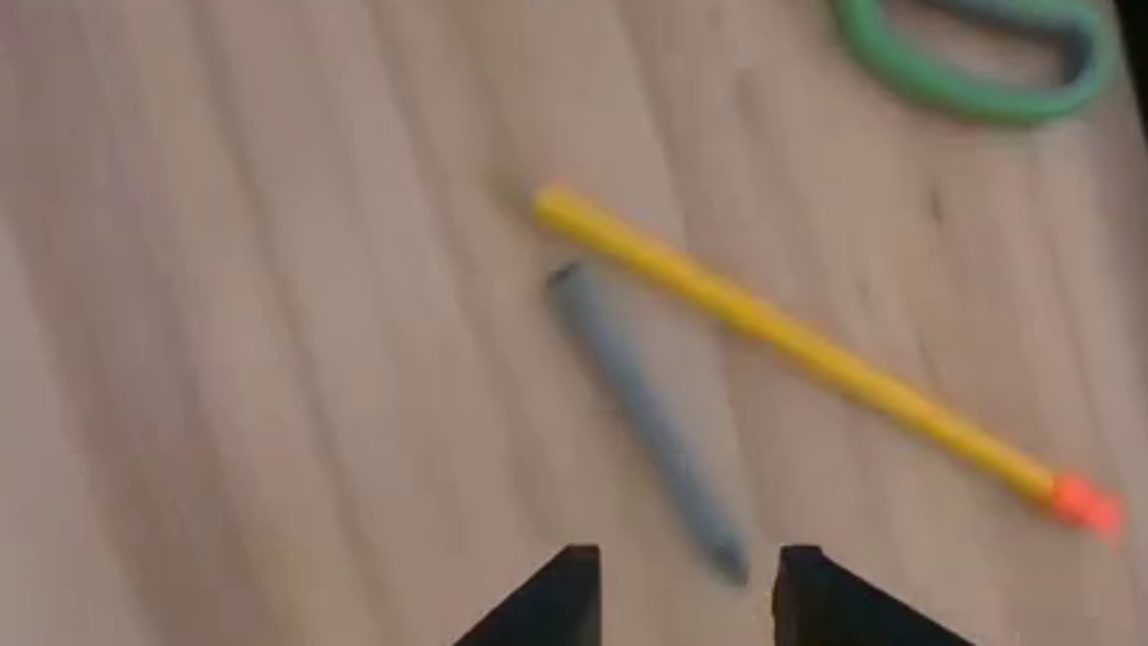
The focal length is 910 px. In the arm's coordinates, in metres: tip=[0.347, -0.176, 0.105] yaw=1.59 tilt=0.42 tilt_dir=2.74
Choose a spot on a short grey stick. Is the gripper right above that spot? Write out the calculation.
Short grey stick: pixel (650, 419)
Where the gripper would land: (573, 514)
Error right in the picture ~ 0.017 m
Error up in the picture ~ 0.023 m
Picture right, in the arm's axes = (cos(yaw), sin(yaw)) = (cos(1.59), sin(1.59)) = (-0.019, 1.000)
Picture up, in the arm's axes = (-sin(yaw), cos(yaw)) = (-1.000, -0.019)
Move = error right * picture right + error up * picture up = 0.017 * (-0.019, 1.000) + 0.023 * (-1.000, -0.019) = (-0.023, 0.017) m
New position = tip + move = (0.347, -0.176) + (-0.023, 0.017) = (0.324, -0.159) m
Length of the move = sqrt((-0.023)**2 + 0.017**2) = 0.029 m
Lined up (within 0.02 m)? 0.029 >= 0.02, so no
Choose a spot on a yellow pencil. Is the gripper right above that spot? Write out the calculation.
Yellow pencil: pixel (815, 363)
Where the gripper would land: (573, 514)
Error right in the picture ~ 0.059 m
Error up in the picture ~ 0.037 m
Picture right, in the arm's axes = (cos(yaw), sin(yaw)) = (cos(1.59), sin(1.59)) = (-0.019, 1.000)
Picture up, in the arm's axes = (-sin(yaw), cos(yaw)) = (-1.000, -0.019)
Move = error right * picture right + error up * picture up = 0.059 * (-0.019, 1.000) + 0.037 * (-1.000, -0.019) = (-0.038, 0.058) m
New position = tip + move = (0.347, -0.176) + (-0.038, 0.058) = (0.309, -0.118) m
Length of the move = sqrt((-0.038)**2 + 0.058**2) = 0.069 m
Lined up (within 0.02 m)? 0.069 >= 0.02, so no
